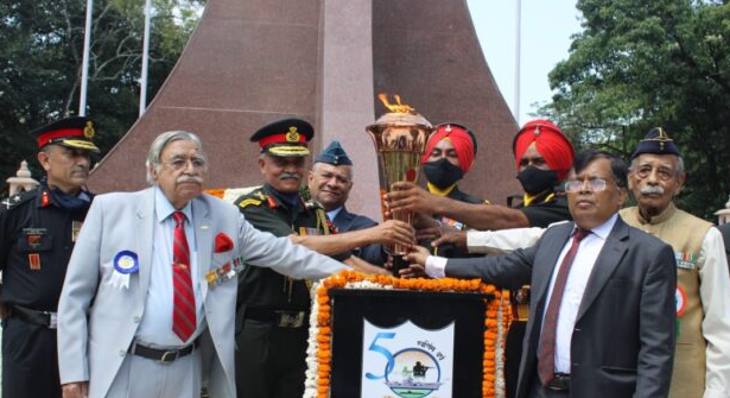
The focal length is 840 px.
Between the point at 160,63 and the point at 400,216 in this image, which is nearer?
the point at 400,216

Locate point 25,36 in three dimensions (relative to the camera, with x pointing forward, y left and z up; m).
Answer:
(28.10, 11.39, 5.46)

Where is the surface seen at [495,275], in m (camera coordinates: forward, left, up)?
(3.38, -0.52, -0.31)

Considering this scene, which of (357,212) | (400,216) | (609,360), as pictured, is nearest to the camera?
(609,360)

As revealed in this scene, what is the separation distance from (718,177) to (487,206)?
22.7 meters

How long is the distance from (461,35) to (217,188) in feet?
11.9

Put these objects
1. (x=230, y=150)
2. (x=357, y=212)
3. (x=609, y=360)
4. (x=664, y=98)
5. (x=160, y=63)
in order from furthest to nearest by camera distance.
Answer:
(x=160, y=63), (x=664, y=98), (x=230, y=150), (x=357, y=212), (x=609, y=360)

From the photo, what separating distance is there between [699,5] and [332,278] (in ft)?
79.1

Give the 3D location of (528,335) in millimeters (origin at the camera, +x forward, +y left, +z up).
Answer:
(3108, -606, -505)

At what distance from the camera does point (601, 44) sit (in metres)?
24.5

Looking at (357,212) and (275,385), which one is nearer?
(275,385)

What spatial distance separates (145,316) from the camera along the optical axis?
10.2 ft

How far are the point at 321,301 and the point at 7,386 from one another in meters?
1.50

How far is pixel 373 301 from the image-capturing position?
3334mm

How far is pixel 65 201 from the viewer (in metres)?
3.93

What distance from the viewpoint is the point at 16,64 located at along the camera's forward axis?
89.9 ft

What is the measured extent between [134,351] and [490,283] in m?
1.41

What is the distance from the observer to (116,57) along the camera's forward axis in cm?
2897

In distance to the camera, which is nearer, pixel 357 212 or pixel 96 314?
pixel 96 314

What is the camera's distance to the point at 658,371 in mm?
2844

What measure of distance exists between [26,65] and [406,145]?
1056 inches

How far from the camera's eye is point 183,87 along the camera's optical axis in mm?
9810

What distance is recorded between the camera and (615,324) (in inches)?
115
